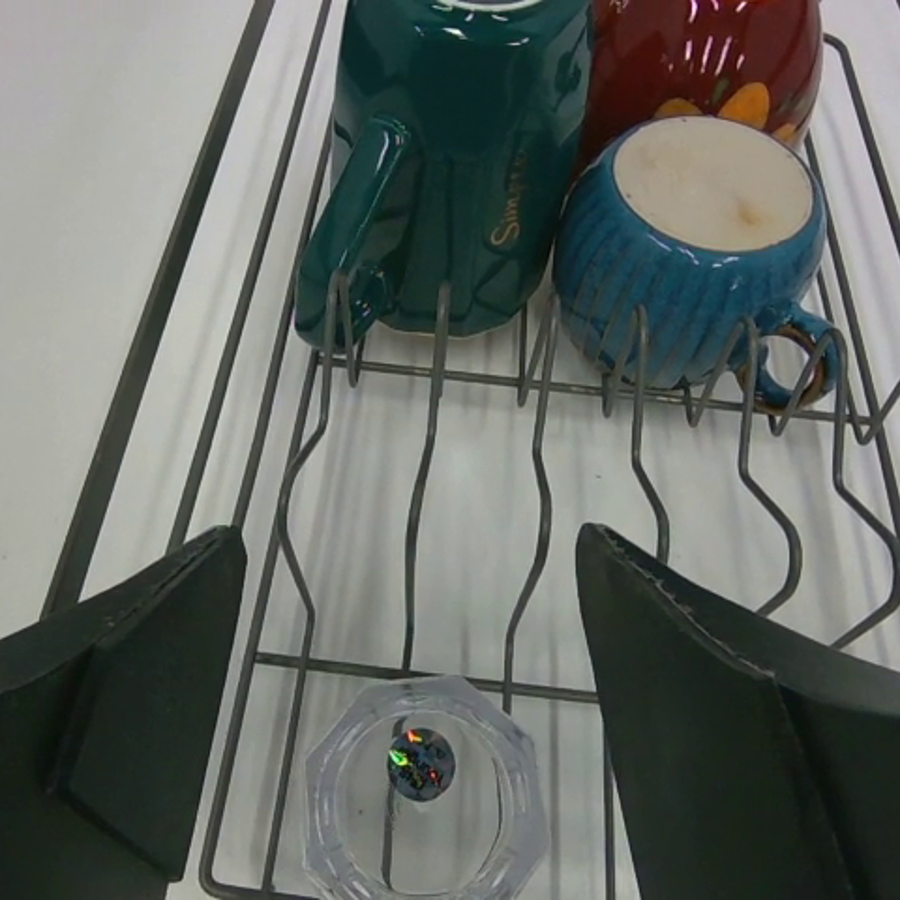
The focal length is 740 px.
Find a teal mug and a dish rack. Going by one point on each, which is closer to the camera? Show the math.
Teal mug: pixel (460, 98), depth: about 19.5 cm
Dish rack: pixel (855, 420), depth: about 28.9 cm
Compare the depths: 19.5 < 28.9
Closer to the camera: teal mug
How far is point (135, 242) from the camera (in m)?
0.318
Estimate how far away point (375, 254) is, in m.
0.244
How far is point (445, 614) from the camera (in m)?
0.245
